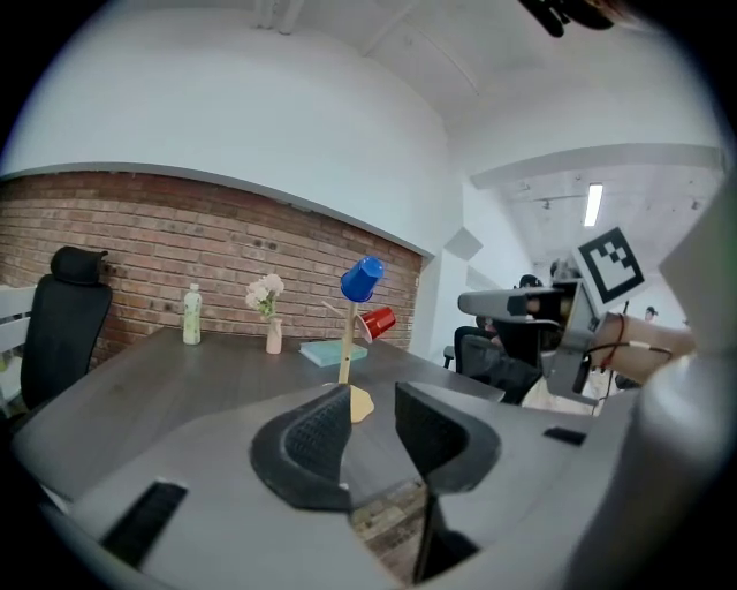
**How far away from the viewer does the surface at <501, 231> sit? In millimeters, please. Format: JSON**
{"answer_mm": 2136}

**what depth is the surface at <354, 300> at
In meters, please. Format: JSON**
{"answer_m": 0.339}

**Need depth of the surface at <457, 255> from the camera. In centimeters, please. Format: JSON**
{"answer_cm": 132.8}

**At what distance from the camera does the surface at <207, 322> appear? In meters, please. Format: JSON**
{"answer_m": 0.628}

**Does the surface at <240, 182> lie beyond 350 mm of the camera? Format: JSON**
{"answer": true}

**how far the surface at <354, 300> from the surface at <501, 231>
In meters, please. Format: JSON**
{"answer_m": 2.855}

